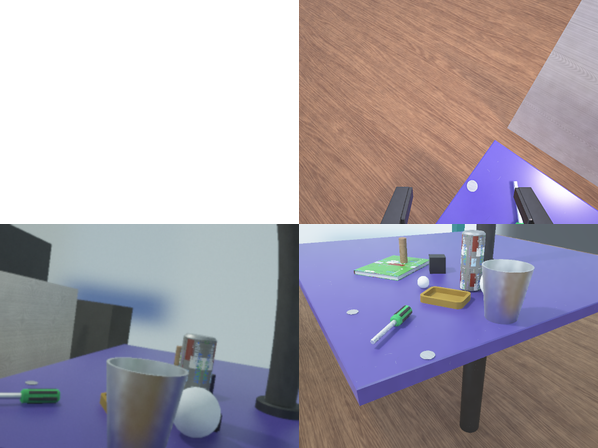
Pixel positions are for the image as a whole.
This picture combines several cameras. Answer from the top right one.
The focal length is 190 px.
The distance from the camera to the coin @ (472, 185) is 39.3 cm.
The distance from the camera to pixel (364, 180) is 117.6 cm.
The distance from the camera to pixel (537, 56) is 128.0 cm.
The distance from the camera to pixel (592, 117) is 55.7 cm.
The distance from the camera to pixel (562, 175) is 102.4 cm.
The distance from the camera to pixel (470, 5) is 152.0 cm.
